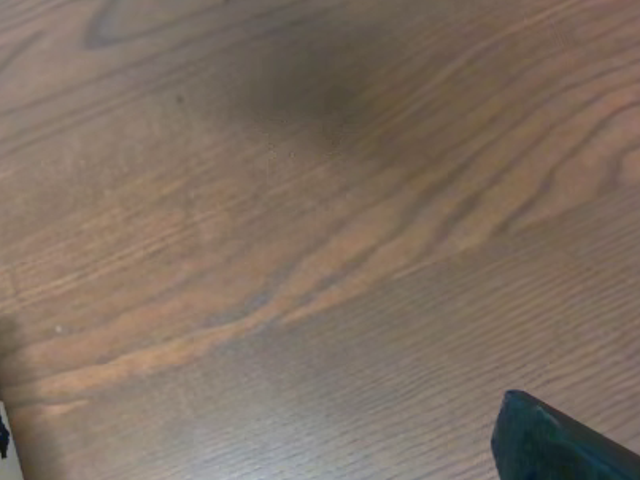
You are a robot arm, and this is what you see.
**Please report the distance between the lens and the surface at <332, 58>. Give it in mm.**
363 mm, roughly.

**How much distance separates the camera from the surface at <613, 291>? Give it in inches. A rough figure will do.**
The surface at <613, 291> sits about 13 in away.

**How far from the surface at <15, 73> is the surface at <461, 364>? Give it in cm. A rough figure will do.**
Straight line: 39 cm.

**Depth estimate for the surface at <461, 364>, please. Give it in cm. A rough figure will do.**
32 cm from the camera.

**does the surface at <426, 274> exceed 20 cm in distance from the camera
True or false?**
true

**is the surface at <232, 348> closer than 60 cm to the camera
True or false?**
true

